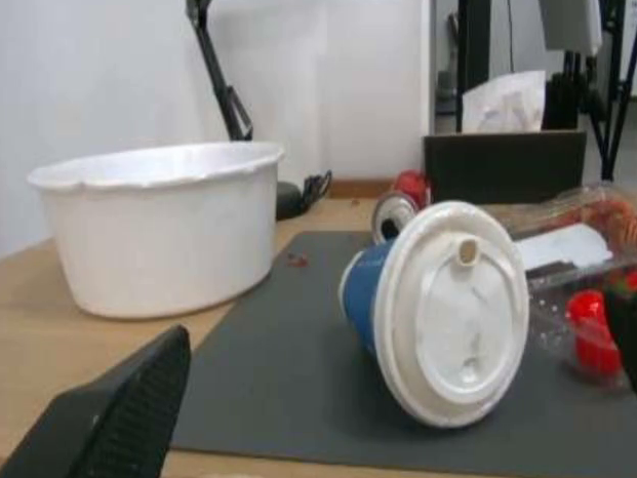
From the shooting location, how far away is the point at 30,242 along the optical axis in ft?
3.40

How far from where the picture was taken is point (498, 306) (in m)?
0.25

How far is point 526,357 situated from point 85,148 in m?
0.89

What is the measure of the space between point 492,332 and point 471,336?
0.041 feet

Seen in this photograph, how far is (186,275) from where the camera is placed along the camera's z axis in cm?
41.5

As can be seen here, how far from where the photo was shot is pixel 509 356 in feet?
0.83

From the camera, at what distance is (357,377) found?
1.038 ft

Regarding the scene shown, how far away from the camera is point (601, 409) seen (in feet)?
0.87

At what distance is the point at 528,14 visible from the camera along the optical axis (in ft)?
8.04

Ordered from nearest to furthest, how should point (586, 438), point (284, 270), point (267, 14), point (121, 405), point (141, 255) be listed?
point (121, 405), point (586, 438), point (141, 255), point (284, 270), point (267, 14)

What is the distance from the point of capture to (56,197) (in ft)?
1.32

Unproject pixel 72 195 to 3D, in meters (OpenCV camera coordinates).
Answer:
(-0.185, -0.024, 0.391)

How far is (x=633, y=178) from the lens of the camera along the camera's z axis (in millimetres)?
2594

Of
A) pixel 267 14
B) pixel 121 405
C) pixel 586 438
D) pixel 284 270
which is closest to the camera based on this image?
pixel 121 405

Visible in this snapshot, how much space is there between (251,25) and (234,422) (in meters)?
0.68

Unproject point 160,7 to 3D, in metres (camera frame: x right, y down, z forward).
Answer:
(-0.268, -0.294, 0.891)

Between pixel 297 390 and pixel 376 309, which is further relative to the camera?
pixel 297 390

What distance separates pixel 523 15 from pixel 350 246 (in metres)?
2.28

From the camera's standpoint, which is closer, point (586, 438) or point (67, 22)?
point (586, 438)

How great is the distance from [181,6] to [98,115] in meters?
0.22

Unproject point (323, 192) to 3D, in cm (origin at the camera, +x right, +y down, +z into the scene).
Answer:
(0.9, -5.6, 83.2)

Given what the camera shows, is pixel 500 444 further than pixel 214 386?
No

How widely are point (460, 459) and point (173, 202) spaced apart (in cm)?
25.7
